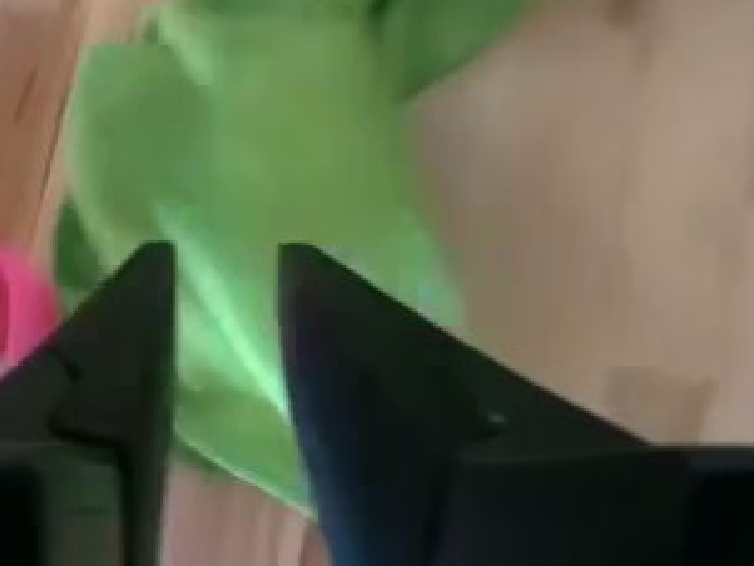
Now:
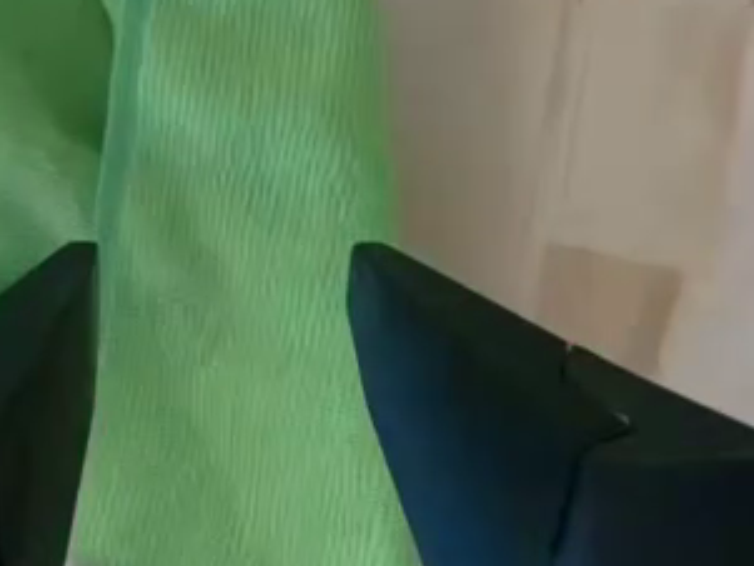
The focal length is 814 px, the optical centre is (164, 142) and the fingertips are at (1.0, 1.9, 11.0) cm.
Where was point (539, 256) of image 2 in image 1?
[609, 371]
